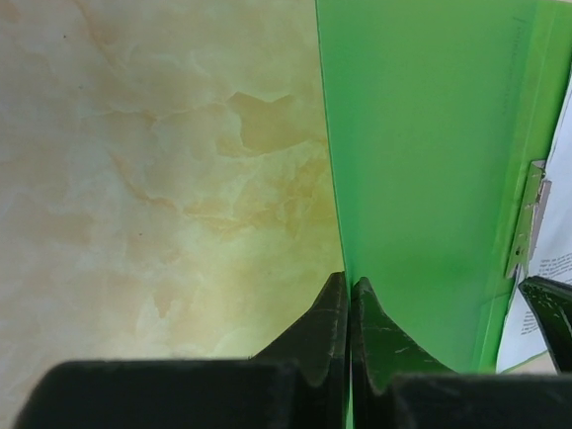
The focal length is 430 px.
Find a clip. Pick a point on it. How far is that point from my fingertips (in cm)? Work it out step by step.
Where the fingertips would meet: pixel (347, 287), depth: about 14.9 cm
Clip: pixel (526, 218), depth: about 33.0 cm
Ahead = object depth - fingertip depth = 33.0 - 14.9 = 18.1 cm
Right of the fingertips: about 13.8 cm
Down from the fingertips: about -3.0 cm
Total distance = sqrt(ahead^2 + right^2 + down^2) = sqrt(18.1^2 + 13.8^2 + (-3.0)^2) = 23.0 cm
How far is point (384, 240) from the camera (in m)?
0.264
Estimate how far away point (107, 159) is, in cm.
17.8
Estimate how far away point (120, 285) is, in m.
0.199
